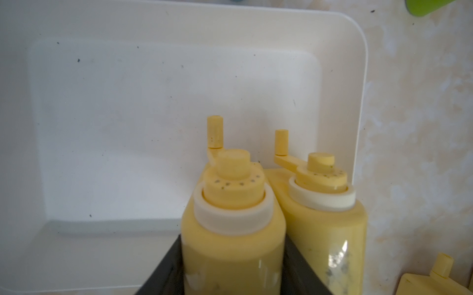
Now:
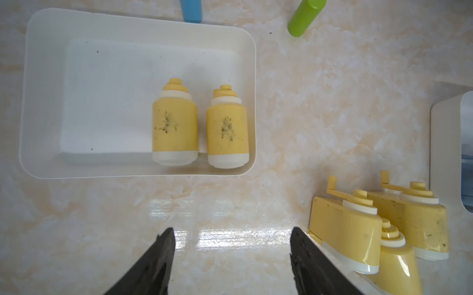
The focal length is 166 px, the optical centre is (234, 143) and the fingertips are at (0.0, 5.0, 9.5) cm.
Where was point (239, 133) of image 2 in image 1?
[359, 276]
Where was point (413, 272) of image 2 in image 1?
out of view
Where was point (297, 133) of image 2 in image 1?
[393, 184]
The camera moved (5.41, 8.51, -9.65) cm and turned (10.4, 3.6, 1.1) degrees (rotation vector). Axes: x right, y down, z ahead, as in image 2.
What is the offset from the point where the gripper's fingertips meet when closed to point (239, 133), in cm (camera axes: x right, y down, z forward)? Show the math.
In image 1: (359, 276)
Lens distortion: small
Corrected for the turn = (359, 276) rotated by (-10.4, -3.6, -1.1) degrees = (367, 323)
Parallax in y = 323 - 133 = 190 px
Pixels from centre = 323 - 143 = 180 px
Depth = (focal length * move down - pixels from centre * move ahead) / parallax = (166 * 8.51 - 180 * (-9.65)) / 190 = (1412.66 - (-1737)) / 190 = 3149.66 / 190 = 16.6 cm
Right of the camera = (x - centre x) * depth / focal length = (239 - 234) * 16.6 / 166 = 0.5 cm
Down from the camera = (y - centre y) * depth / focal length = (133 - 143) * 16.6 / 166 = -1.0 cm
From the fingertips = (right, down, depth) - fingertips = (0.5, -1.0, 16.6) - (0.0, 5.0, 9.5) = (0.5, -6.0, 7.1) cm
Between the fingers? no
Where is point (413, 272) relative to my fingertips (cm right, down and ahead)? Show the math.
In image 1: out of view, so can't triangulate
Estimated depth: about 19.3 cm
Right of the camera: about 20.9 cm
Down from the camera: about 14.0 cm
From the fingertips = (right, down, depth) - fingertips = (20.9, 14.0, 19.3) - (0.0, 5.0, 9.5) = (20.9, 9.0, 9.8) cm
Between the fingers? no
